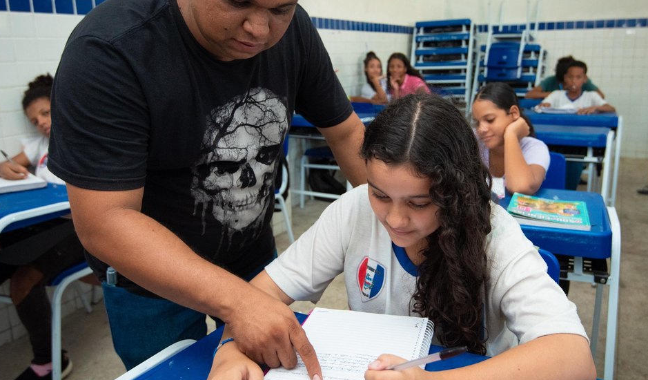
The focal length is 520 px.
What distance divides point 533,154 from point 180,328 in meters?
1.52

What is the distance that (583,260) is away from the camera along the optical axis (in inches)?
57.3

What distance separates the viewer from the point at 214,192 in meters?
1.01

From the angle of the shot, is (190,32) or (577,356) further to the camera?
(190,32)

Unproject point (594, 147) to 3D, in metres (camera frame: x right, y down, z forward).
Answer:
(1.39, -0.22, 2.68)

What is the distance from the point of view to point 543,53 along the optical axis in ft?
20.1

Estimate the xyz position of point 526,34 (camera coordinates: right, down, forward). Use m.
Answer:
(2.33, -1.79, 5.98)

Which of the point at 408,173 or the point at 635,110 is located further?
the point at 635,110

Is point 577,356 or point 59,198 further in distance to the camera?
point 59,198

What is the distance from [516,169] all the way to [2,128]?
2.13 meters

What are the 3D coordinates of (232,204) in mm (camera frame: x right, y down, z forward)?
(-186, 30, 1047)

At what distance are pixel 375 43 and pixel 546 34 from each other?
2300 mm

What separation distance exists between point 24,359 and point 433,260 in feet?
6.67

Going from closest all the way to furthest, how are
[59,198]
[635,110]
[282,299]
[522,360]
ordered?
[522,360] → [282,299] → [59,198] → [635,110]

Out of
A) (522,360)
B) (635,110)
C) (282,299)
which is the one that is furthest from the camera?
(635,110)

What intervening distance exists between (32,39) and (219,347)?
207 centimetres

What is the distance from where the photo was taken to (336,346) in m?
0.83

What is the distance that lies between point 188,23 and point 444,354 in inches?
26.4

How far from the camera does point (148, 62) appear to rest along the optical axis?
0.85m

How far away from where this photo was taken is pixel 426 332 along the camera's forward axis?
85 cm

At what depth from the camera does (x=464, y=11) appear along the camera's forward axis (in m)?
6.72

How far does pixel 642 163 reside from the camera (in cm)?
572

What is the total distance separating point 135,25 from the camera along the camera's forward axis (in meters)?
0.85
